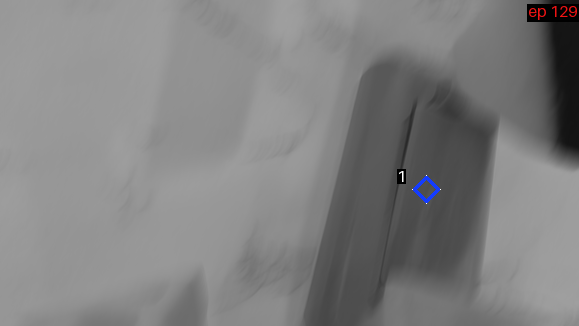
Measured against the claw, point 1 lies right.
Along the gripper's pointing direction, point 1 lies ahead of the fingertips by 2.1 cm.
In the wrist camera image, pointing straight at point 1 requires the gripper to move up.
